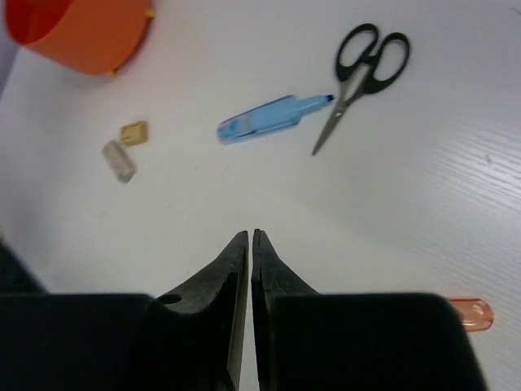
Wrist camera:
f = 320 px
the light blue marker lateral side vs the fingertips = Right.
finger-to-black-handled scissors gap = 18.6 cm.
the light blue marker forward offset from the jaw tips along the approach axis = 15.9 cm.
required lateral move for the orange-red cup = Left.
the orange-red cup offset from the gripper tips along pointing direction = 26.3 cm.
